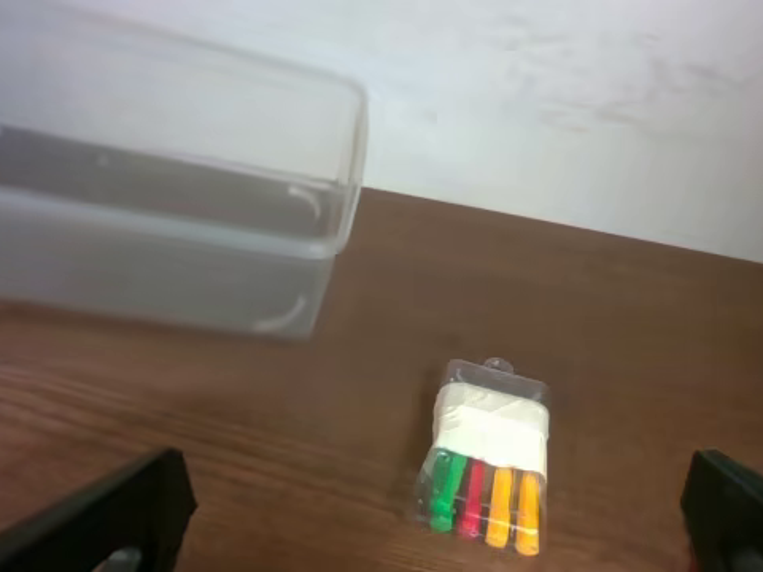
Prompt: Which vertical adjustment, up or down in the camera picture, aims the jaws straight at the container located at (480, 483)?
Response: Down

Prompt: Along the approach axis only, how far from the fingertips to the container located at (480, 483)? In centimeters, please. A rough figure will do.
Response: 13 centimeters

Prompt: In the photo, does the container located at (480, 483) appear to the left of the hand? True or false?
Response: False

